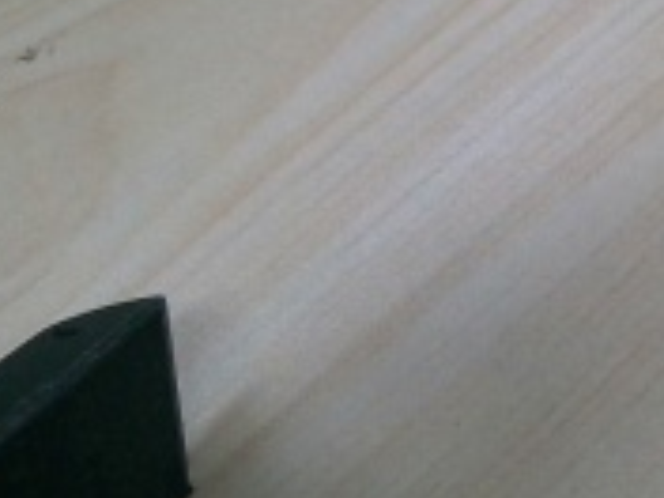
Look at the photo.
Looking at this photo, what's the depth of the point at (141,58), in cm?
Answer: ~13.6 cm
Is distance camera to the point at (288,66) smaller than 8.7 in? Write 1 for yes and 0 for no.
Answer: 1
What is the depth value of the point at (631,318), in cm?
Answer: ~10.1 cm
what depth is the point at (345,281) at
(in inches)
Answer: ~4.4 in
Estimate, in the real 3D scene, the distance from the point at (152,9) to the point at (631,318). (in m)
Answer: ~0.090 m
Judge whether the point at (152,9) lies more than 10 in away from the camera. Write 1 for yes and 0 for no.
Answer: 0
